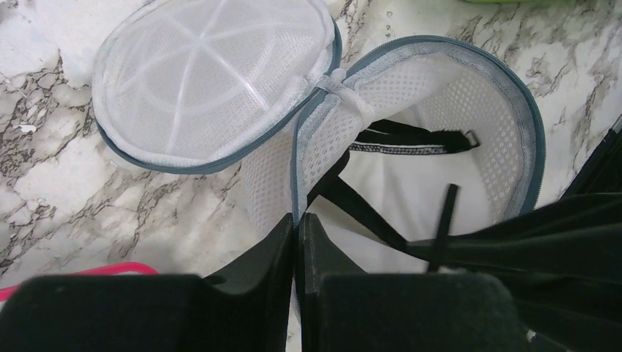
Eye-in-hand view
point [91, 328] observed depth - 0.030 m
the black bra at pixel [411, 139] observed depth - 0.186 m
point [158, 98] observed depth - 0.186 m
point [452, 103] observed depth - 0.179 m
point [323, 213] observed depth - 0.168 m
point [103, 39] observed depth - 0.226 m
